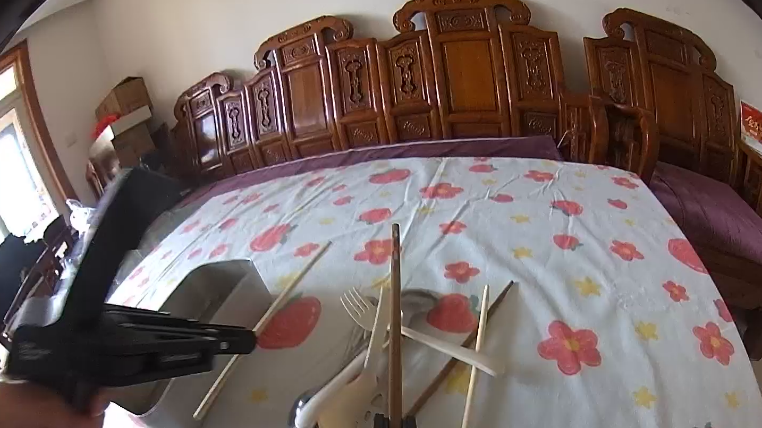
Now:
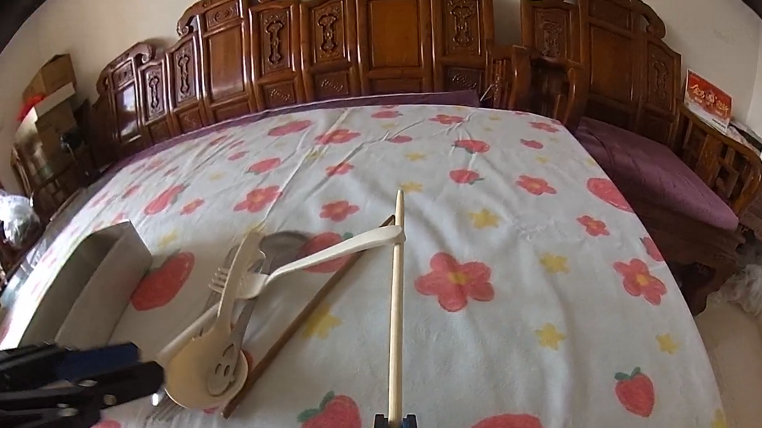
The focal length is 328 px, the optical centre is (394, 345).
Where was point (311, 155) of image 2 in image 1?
[421, 210]
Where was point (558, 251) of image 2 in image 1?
[649, 318]
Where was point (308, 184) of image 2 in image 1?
[426, 241]
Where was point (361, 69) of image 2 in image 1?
[441, 112]
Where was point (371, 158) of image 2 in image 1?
[480, 218]
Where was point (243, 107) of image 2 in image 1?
[326, 144]
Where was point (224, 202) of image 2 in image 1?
[341, 249]
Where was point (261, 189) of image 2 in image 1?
[379, 241]
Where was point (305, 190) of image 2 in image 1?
[424, 247]
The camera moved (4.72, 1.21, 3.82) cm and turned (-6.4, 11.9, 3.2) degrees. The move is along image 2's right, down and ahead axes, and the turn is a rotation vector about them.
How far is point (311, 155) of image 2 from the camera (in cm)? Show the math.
Match in image 1: (421, 210)
Lens distortion: too large to triangulate
Estimated depth ≈ 36.9 cm
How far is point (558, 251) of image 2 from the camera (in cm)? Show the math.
Match in image 1: (649, 318)
Lens distortion: too large to triangulate
Estimated depth ≈ 24.1 cm
